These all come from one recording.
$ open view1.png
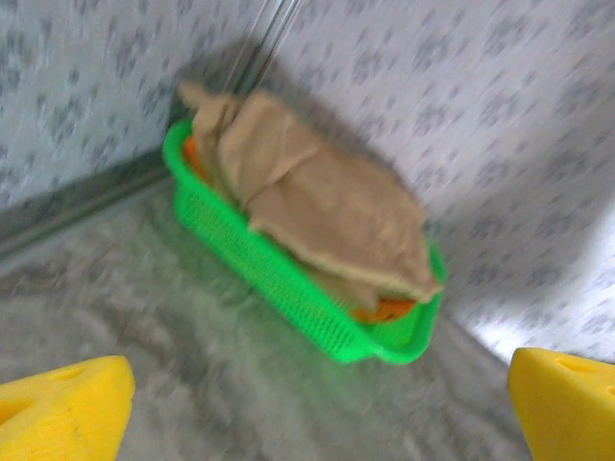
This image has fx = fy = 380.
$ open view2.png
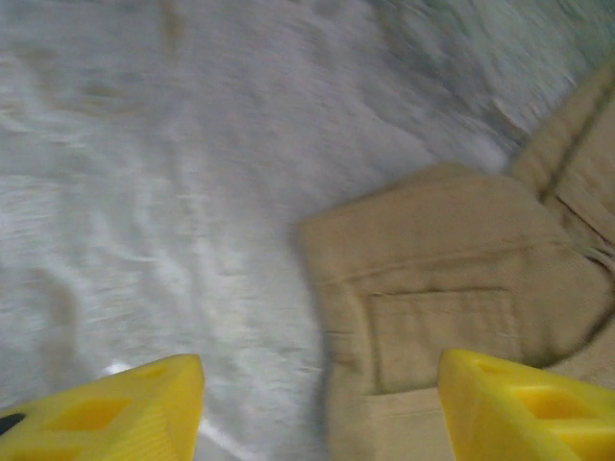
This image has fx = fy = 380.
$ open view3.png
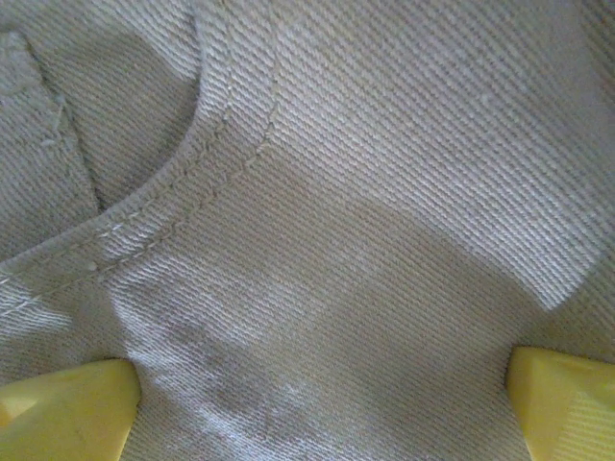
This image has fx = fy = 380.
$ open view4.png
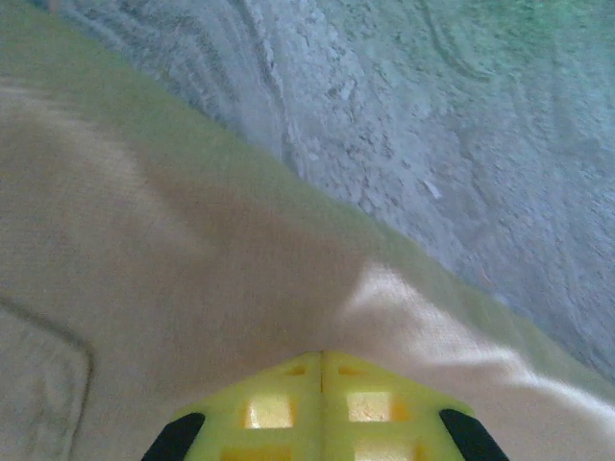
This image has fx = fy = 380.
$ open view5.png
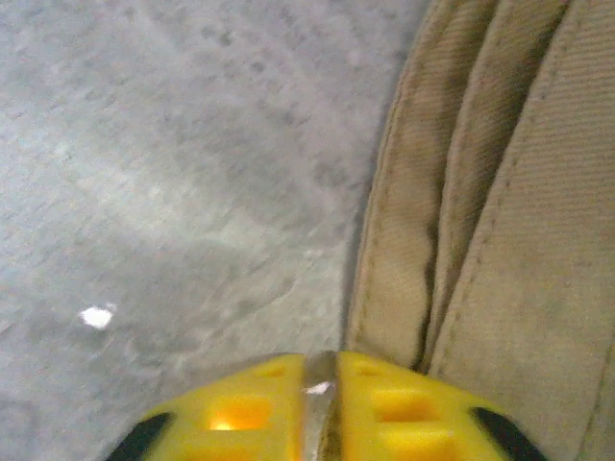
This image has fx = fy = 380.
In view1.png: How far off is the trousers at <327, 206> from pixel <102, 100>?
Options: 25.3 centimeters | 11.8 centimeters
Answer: 25.3 centimeters
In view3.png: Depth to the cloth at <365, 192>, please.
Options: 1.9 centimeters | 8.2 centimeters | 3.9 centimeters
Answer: 8.2 centimeters
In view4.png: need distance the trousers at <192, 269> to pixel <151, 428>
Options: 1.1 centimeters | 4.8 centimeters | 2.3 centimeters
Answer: 4.8 centimeters
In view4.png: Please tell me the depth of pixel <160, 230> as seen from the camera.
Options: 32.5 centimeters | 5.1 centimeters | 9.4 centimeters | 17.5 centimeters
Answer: 9.4 centimeters
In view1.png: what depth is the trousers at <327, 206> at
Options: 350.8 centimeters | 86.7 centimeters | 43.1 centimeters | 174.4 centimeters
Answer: 43.1 centimeters
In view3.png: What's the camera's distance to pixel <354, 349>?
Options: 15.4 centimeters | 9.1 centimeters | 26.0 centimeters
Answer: 9.1 centimeters
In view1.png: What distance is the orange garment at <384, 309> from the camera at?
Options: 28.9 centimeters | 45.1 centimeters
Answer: 45.1 centimeters
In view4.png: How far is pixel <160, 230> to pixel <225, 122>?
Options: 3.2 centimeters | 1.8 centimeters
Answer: 3.2 centimeters
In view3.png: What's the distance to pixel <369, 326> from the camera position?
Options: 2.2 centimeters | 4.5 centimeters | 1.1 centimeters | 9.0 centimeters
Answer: 9.0 centimeters
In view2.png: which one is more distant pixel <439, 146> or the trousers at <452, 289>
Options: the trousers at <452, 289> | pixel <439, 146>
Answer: pixel <439, 146>
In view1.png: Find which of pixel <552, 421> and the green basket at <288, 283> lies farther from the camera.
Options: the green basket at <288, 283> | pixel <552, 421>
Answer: the green basket at <288, 283>
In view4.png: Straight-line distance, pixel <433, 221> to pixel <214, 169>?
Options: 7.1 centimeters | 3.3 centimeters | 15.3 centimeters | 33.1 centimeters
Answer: 7.1 centimeters
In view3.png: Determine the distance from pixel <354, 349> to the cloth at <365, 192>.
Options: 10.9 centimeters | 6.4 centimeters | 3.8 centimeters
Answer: 3.8 centimeters
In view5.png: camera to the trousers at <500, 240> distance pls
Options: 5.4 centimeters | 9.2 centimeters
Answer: 9.2 centimeters
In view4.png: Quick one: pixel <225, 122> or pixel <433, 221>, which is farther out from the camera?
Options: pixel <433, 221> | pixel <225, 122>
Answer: pixel <433, 221>
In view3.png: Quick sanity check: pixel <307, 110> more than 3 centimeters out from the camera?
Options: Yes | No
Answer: Yes
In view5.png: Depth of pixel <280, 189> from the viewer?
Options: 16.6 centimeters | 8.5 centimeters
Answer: 8.5 centimeters
